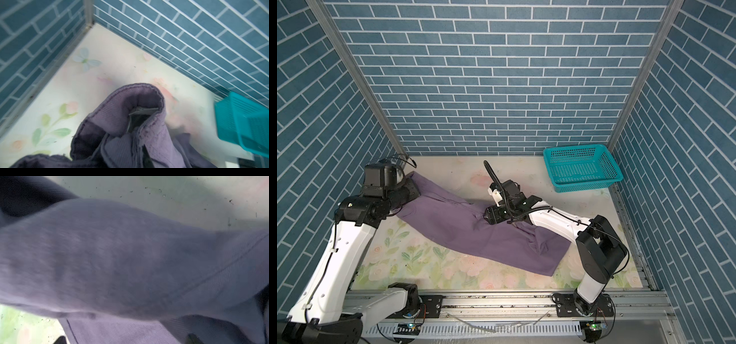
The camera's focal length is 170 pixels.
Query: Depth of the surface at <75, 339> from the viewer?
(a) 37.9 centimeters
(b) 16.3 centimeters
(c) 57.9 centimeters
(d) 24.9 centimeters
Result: (d) 24.9 centimeters
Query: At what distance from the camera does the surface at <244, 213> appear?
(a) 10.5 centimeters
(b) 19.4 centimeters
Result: (b) 19.4 centimeters
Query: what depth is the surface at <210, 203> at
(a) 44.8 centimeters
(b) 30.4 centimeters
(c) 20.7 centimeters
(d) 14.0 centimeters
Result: (c) 20.7 centimeters
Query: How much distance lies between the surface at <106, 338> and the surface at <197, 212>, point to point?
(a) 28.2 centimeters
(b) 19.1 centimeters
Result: (b) 19.1 centimeters
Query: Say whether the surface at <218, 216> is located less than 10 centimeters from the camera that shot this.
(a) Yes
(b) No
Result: (b) No
